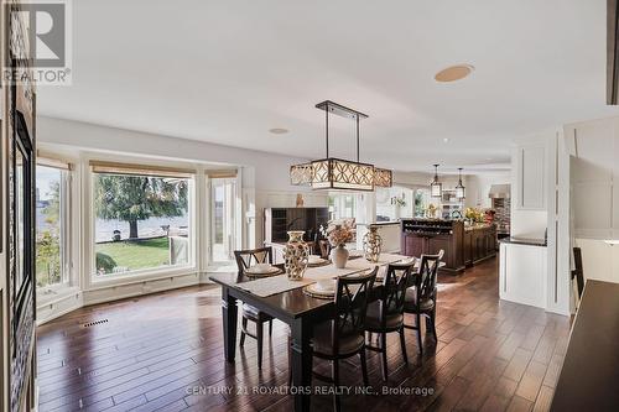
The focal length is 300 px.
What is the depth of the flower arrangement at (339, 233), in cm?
303.1
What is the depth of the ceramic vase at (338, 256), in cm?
315.4
